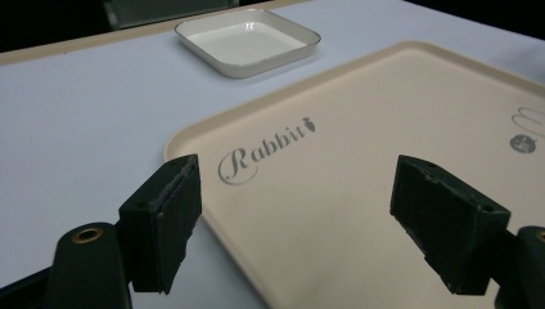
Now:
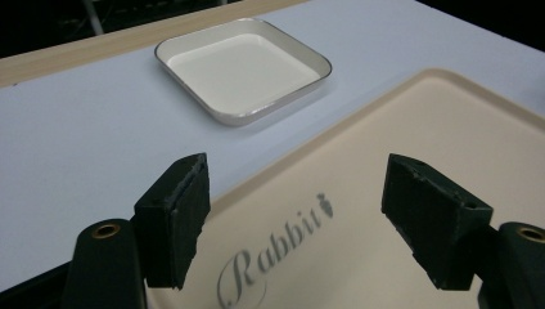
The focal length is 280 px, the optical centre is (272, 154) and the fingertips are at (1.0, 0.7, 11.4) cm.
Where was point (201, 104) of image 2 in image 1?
[210, 62]
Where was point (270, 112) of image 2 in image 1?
[268, 69]
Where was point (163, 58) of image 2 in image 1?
[182, 33]
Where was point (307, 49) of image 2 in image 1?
[301, 28]
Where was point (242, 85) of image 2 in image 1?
[245, 53]
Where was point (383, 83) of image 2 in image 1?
[367, 52]
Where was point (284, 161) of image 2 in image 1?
[276, 94]
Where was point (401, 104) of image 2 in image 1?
[382, 66]
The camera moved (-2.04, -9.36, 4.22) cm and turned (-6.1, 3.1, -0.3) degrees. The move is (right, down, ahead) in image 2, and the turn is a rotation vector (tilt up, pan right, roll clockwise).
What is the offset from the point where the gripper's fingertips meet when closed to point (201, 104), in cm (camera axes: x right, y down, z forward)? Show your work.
Match in image 1: (210, 62)
Lens distortion: small
With the camera's turn undone = (210, 62) rotated by (6.1, -3.1, 0.3) degrees = (191, 26)
Parallax in y = 26 - 104 = -78 px
Pixels from centre = 26 - 154 = -128 px
Depth = (focal length * move down - pixels from centre * move ahead) / parallax = (280 * (-9.36) - (-128) * 4.22) / (-78) = (-2620.8 - (-540.16)) / (-78) = -2080.64 / (-78) = 26.7 cm
Right of the camera = (x - centre x) * depth / focal length = (201 - 272) * 26.7 / 280 = -6.8 cm
Down from the camera = (y - centre y) * depth / focal length = (104 - 154) * 26.7 / 280 = -4.8 cm
Offset = (right, down, depth) - fingertips = (-6.8, -4.8, 26.7) - (1.0, 0.7, 11.4) = (-7.8, -5.5, 15.3) cm
Between the fingers? no
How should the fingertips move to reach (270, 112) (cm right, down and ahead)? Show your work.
Match in image 1: (268, 69)
Lens distortion: small
With the camera's turn undone = (268, 69) rotated by (6.1, -3.1, 0.3) degrees = (253, 35)
Parallax in y = 35 - 112 = -77 px
Pixels from centre = 35 - 154 = -119 px
Depth = (focal length * move down - pixels from centre * move ahead) / parallax = (280 * (-9.36) - (-119) * 4.22) / (-77) = (-2620.8 - (-502.18)) / (-77) = -2118.62 / (-77) = 27.5 cm
Right of the camera = (x - centre x) * depth / focal length = (270 - 272) * 27.5 / 280 = -0.2 cm
Down from the camera = (y - centre y) * depth / focal length = (112 - 154) * 27.5 / 280 = -4.1 cm
Offset = (right, down, depth) - fingertips = (-0.2, -4.1, 27.5) - (1.0, 0.7, 11.4) = (-1.2, -4.8, 16.1) cm
Between the fingers? no
